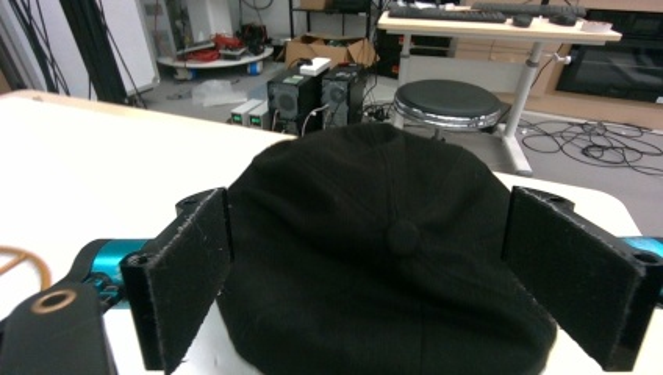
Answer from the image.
The stool near (449,105) or the spot at (205,289): which one is farther away from the camera? Reply in plain English. Answer: My answer is the stool near (449,105).
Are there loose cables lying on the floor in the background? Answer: Yes, dark cables are tangled on the floor.
What depth would a depth sensor at the camera report for the black cap near (376,258)? In cm, please. Reply in plain English. Answer: Close to 18.5 centimeters.
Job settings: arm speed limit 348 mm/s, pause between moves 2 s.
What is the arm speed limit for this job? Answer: The arm speed limit is 348 mm/s.
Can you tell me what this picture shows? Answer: A black cap sits on a white table between two dark gripper jaws, with a stool, a desk and assorted equipment in the room behind.
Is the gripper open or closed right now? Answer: It's open.
